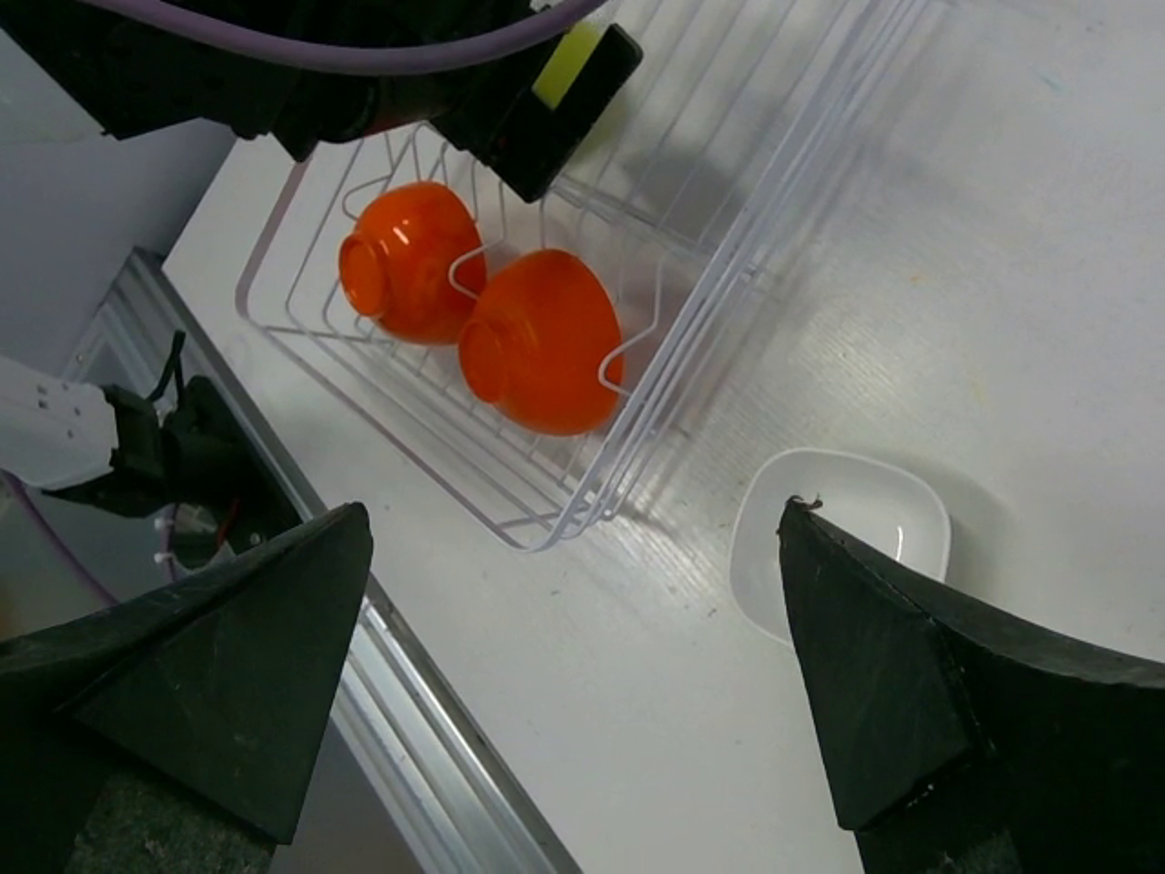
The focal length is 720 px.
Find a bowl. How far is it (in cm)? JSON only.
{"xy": [403, 246], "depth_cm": 44.1}
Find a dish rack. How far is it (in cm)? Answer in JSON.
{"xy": [681, 195], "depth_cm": 46.9}
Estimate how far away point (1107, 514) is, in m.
0.344
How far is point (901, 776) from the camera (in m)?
0.089
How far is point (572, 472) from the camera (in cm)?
48.4
